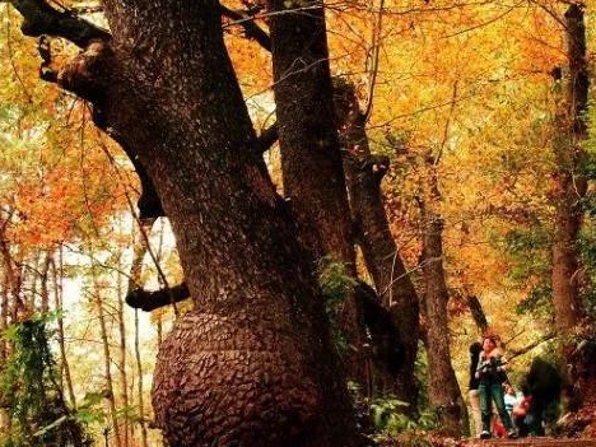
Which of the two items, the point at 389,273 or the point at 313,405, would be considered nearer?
the point at 313,405

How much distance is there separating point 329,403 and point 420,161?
14.3 meters

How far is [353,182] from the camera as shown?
473 inches

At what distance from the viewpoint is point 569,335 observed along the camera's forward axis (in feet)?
45.7

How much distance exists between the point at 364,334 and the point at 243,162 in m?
3.46

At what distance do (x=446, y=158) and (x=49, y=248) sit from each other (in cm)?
1034

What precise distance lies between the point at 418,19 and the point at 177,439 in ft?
22.6

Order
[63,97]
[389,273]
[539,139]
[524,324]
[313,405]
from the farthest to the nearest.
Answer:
1. [524,324]
2. [539,139]
3. [389,273]
4. [63,97]
5. [313,405]

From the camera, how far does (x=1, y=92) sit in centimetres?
1123

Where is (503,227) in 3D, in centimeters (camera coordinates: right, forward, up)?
(514, 1907, -10)

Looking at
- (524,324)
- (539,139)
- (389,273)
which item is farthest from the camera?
(524,324)

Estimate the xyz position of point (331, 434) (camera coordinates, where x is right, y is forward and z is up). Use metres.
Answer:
(0.18, 4.05, -1.11)

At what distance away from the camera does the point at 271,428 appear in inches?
151

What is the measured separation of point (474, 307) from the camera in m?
25.8

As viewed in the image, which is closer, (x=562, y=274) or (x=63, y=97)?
(x=63, y=97)

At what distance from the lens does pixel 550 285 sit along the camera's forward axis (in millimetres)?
18793

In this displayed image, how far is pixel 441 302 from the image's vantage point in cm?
1701

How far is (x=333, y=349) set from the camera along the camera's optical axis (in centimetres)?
437

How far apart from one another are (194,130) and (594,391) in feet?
37.4

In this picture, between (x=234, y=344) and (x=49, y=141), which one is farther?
(x=49, y=141)

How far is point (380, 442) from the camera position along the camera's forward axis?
22.9 feet

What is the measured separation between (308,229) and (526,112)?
1317cm

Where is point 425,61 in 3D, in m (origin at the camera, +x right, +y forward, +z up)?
(2.58, 15.45, 3.26)
